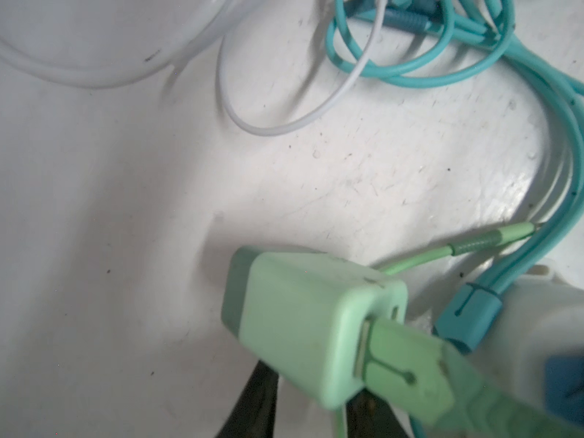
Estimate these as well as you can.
spatial distance the white power strip located at (566, 322) to point (410, 14)	118 millimeters
spatial distance point (384, 87) to point (527, 268)	88 millimeters
spatial distance point (166, 371) to point (115, 272)	49 millimeters
spatial distance point (199, 128) to point (356, 233)	84 millimeters
estimated depth of the white power strip located at (566, 322)	70 millimeters
depth difference (point (166, 371) farther than point (527, 268))	31 millimeters
